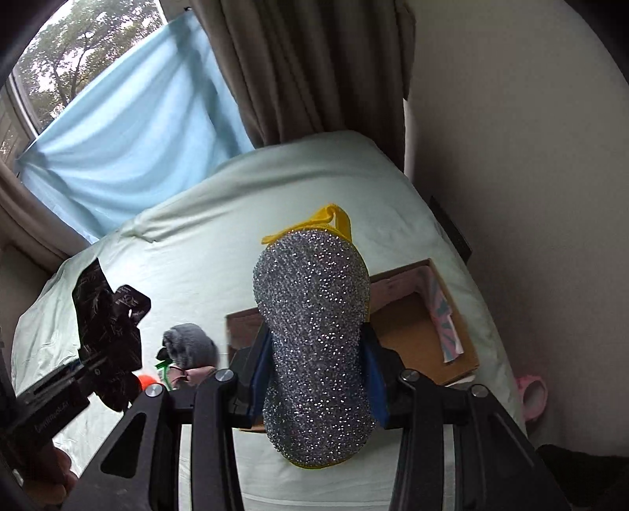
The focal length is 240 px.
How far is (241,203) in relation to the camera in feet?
1.67

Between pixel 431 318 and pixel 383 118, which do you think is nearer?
pixel 431 318

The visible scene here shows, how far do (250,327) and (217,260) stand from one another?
0.20m

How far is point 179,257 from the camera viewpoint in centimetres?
46.9

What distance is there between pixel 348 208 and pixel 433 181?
1.051 ft

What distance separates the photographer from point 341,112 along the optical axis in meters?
0.59

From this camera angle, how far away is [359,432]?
3.21 inches

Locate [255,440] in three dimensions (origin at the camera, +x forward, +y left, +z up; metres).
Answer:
(0.260, 0.082, -0.237)

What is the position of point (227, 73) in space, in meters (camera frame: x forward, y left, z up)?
(0.401, 0.208, 0.455)

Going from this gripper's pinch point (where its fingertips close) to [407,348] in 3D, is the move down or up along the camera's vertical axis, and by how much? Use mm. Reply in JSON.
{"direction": "down", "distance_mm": 69}

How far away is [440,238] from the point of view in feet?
1.18

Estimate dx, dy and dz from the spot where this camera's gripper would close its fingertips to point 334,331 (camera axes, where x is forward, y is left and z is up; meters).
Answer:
(-0.036, -0.007, 0.011)

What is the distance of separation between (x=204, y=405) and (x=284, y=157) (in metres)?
0.55

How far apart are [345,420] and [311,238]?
3.01 inches

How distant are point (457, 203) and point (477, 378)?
41.5 cm

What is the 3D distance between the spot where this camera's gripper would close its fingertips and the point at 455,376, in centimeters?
17.2

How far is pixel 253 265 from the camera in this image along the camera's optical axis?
41.5cm

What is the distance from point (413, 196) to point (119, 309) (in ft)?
1.53

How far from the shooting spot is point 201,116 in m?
0.60

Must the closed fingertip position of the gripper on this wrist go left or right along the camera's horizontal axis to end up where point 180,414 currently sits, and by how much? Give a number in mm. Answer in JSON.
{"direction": "left", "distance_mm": 46}

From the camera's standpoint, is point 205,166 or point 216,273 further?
point 205,166

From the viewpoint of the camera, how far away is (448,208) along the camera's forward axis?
54.5 centimetres

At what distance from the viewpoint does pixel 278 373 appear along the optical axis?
0.295 ft

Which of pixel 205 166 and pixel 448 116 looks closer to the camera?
pixel 448 116

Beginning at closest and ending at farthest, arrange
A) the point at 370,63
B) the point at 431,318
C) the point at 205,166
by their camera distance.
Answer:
the point at 431,318, the point at 370,63, the point at 205,166

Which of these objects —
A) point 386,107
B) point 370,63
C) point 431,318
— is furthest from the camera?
point 386,107

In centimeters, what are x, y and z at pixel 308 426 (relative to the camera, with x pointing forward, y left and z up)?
(7.9, 0.3, -6.2)
